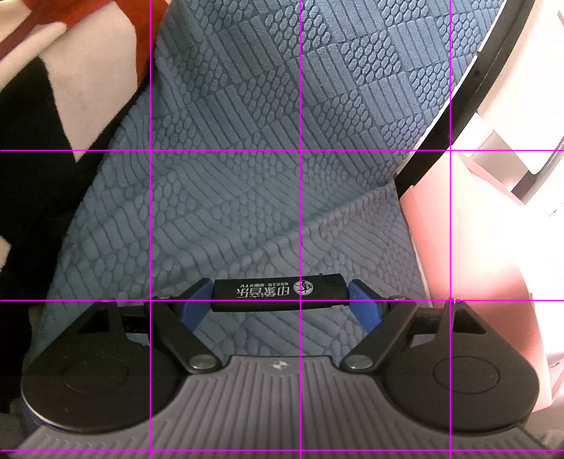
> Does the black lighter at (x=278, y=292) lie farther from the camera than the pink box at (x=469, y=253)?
nope
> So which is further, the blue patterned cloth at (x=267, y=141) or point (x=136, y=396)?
the blue patterned cloth at (x=267, y=141)
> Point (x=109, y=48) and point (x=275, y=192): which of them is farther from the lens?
point (x=275, y=192)
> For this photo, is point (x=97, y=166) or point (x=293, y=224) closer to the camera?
point (x=97, y=166)
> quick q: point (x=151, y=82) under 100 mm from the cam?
nope
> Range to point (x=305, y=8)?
208 mm
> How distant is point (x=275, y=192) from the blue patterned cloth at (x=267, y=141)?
69 mm
